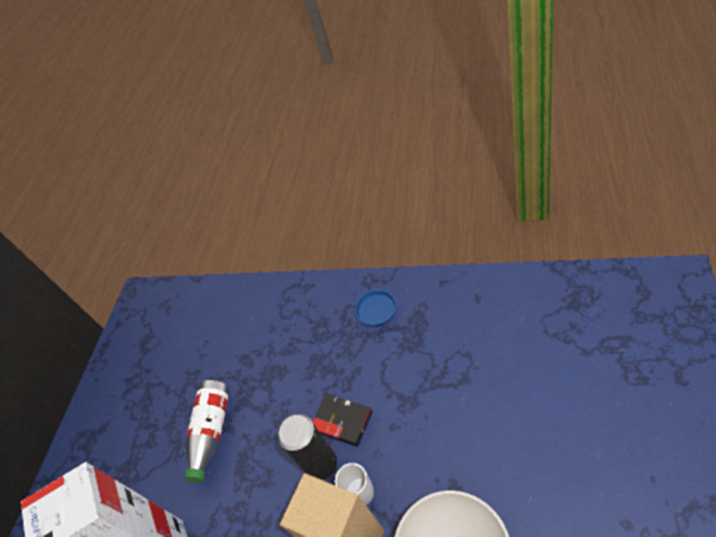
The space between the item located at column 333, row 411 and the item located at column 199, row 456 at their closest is 15 centimetres.
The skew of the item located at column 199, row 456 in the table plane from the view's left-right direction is 87°.
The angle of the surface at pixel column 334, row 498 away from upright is 90°.
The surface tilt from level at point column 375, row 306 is 0°.
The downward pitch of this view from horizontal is 49°.
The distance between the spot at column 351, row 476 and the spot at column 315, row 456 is 8 centimetres.
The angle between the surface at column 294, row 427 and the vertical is 90°.
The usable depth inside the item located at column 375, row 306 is 1 centimetre.
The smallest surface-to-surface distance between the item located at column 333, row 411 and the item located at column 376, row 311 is 15 centimetres.
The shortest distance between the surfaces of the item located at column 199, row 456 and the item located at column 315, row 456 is 15 centimetres.
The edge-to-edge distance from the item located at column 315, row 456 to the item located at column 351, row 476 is 3 centimetres.
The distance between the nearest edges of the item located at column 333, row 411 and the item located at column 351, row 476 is 5 centimetres.
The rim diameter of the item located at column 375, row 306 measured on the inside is 7 centimetres.
